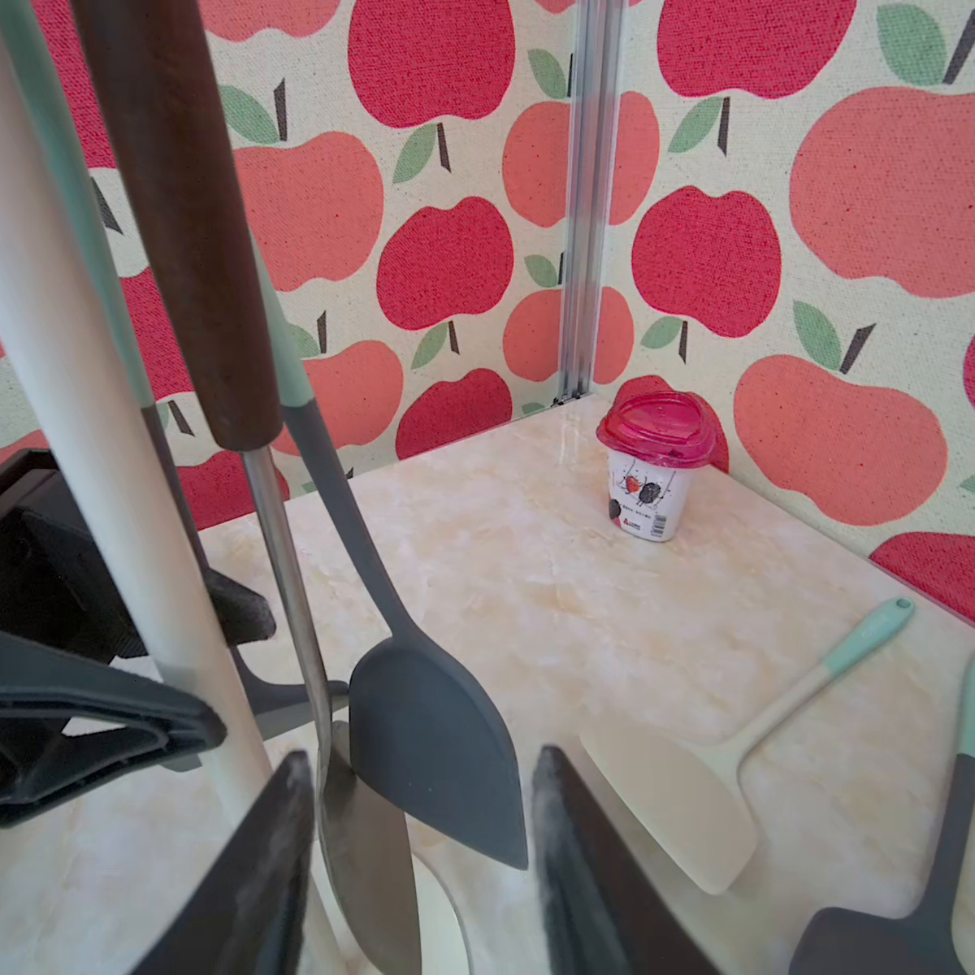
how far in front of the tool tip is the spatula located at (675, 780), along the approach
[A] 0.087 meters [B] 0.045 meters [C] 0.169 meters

[C]

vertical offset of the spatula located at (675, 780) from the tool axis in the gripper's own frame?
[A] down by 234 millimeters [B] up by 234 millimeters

[A]

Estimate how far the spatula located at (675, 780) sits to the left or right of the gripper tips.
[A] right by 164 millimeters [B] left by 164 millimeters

[A]

